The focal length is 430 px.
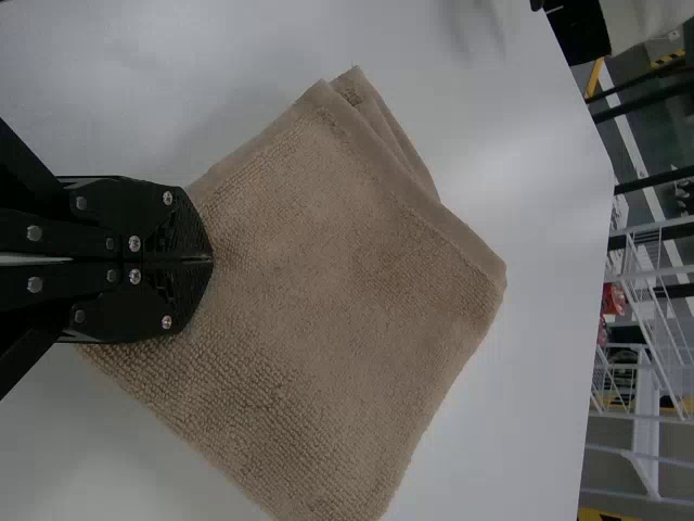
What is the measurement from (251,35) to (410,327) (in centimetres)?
20.7

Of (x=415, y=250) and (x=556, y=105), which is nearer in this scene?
(x=415, y=250)

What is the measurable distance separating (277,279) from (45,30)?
149 millimetres

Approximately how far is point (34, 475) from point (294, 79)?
9.90 inches

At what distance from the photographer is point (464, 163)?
0.43m

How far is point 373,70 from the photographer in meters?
0.35

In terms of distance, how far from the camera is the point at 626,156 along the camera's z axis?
4.65 m

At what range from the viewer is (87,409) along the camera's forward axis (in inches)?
6.84

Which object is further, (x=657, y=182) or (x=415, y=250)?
(x=657, y=182)

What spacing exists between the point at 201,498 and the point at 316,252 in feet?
0.42

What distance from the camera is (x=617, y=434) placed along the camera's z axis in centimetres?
186.8

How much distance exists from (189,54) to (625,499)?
228.5cm

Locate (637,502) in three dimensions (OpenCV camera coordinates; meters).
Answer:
(1.178, 1.012, 1.752)

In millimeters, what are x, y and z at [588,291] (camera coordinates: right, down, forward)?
(331, 47, 596)

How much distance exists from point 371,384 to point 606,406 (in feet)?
7.55

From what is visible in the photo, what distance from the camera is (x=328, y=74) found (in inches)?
12.20

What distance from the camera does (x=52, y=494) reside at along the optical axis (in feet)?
0.53

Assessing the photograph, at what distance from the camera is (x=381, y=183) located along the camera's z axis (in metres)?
0.26

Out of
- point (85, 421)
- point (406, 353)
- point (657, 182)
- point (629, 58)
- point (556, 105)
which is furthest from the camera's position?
point (629, 58)

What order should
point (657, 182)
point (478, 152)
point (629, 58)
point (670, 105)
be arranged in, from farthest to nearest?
point (670, 105) > point (629, 58) > point (657, 182) > point (478, 152)

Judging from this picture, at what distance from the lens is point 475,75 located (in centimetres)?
48.3

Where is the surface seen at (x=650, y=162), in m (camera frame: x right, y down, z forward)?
(3.621, -1.165, 5.141)

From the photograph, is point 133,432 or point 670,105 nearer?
point 133,432
